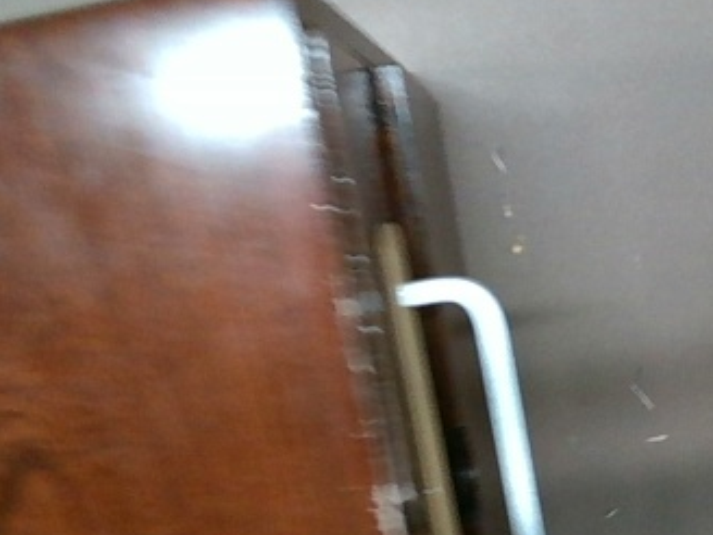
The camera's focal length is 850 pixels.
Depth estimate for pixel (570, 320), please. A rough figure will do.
about 42 cm
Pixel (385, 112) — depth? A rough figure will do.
about 30 cm
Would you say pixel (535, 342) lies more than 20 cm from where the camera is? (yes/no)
yes
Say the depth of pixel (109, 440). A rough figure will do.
about 25 cm
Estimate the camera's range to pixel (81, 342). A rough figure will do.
about 25 cm
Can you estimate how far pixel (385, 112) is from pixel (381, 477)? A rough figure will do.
about 13 cm
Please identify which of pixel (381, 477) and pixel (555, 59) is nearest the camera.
pixel (381, 477)
